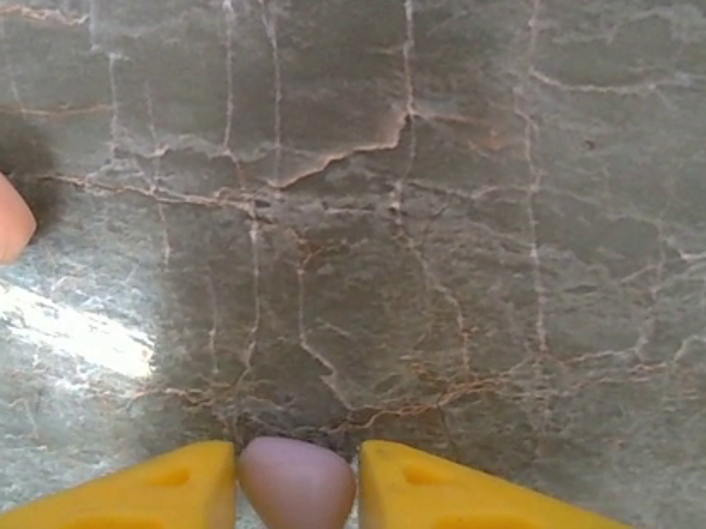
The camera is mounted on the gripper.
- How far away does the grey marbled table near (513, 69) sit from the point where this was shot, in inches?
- 3 in.
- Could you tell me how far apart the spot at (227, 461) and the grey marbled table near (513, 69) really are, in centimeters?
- 6 cm.
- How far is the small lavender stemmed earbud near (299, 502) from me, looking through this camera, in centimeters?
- 9 cm.
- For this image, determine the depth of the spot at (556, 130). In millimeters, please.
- 82 mm.
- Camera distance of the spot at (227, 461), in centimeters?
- 8 cm.
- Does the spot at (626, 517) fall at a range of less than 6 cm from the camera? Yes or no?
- No.
